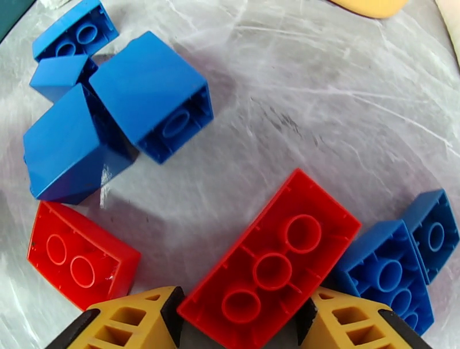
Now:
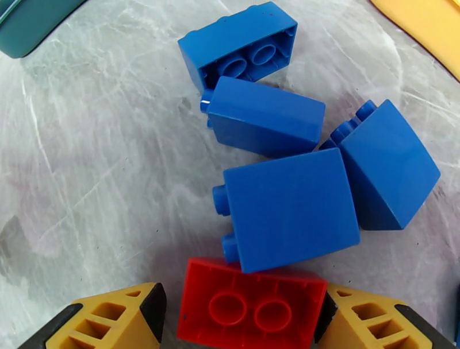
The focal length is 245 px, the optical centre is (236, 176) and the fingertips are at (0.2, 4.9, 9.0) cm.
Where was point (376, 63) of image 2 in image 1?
[209, 9]
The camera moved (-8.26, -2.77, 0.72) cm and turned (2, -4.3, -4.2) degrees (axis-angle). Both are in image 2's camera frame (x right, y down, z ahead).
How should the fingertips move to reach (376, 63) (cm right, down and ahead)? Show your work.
Match in image 1: (209, 9)
Lens distortion: too large to triangulate
Depth by eye ≈ 11.3 cm
Right of the camera ≈ 8.3 cm
Down from the camera ≈ -6.7 cm
From the fingertips = (right, down, depth) − fingertips = (8.3, -6.7, 11.3) − (0.2, 4.9, 9.0) = (8.1, -11.6, 2.3) cm
Between the fingers? no
